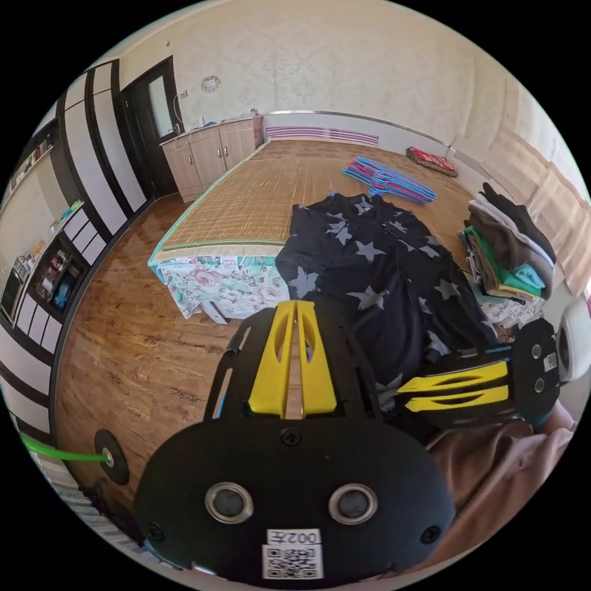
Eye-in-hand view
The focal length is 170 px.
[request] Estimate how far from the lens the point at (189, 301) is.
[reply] Approx. 72.0 cm
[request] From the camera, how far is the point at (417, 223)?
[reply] Approx. 55.5 cm
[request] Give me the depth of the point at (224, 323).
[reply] Approx. 101.6 cm
